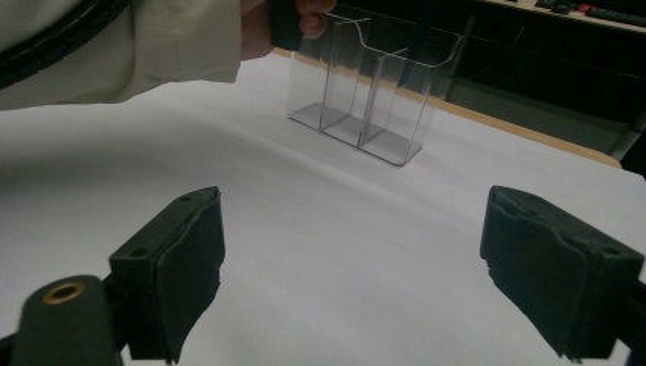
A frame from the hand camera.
**Question:** How far does the spot at pixel <160, 90> lie from the point of view of this shot? Give it in m. Answer in a sentence.
**Answer:** The camera depth at the spot at pixel <160, 90> is 0.34 m.

**Question:** depth from camera for the spot at pixel <326, 112>
Give it in m. Answer in a sentence.
**Answer:** Along the camera's viewing axis, the spot at pixel <326, 112> is 0.30 m out.

**Question:** What's the as-the-crow-flies distance from the spot at pixel <566, 138> to the spot at pixel <113, 186>? Give it in m. Answer in a sentence.
**Answer:** The real-world distance between the spot at pixel <566, 138> and the spot at pixel <113, 186> is approximately 1.81 m.

**Question:** What depth would a depth sensor at the camera report for the spot at pixel <477, 48>? Give it in m. Answer in a sentence.
**Answer:** The z-distance from the camera to the spot at pixel <477, 48> is 1.53 m.

**Question:** I need to know: is the spot at pixel <118, 109> nearer the camera than the spot at pixel <566, 138> is? Return a boolean.
**Answer:** True

**Question:** The spot at pixel <118, 109> and the spot at pixel <160, 90>: distance? Give it in m. Answer in a sentence.
**Answer:** distance from the spot at pixel <118, 109> to the spot at pixel <160, 90> is roughly 0.06 m

